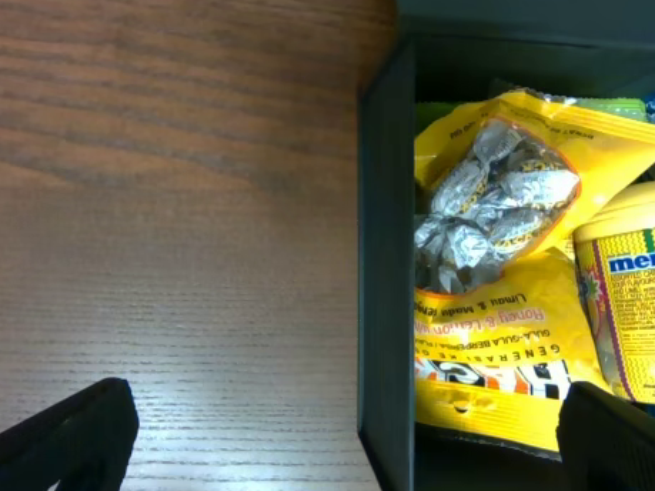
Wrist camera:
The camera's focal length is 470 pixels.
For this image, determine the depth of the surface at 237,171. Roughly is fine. 238 mm
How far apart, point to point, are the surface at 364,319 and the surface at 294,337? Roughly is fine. 38 mm
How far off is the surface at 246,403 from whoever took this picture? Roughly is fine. 242 mm
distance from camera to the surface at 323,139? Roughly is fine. 243 mm
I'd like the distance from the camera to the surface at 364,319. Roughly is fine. 245 mm
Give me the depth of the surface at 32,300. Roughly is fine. 228 mm
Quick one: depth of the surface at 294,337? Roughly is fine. 244 mm
